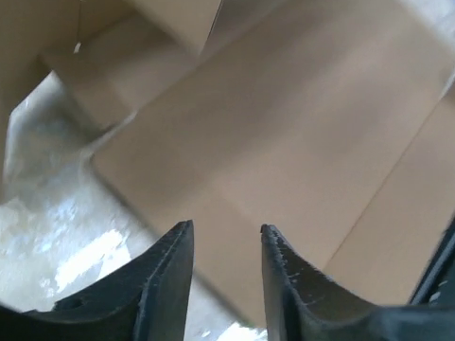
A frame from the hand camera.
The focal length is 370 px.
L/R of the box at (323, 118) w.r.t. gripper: right
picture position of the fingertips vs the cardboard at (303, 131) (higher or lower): lower
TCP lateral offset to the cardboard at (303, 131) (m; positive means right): 0.058
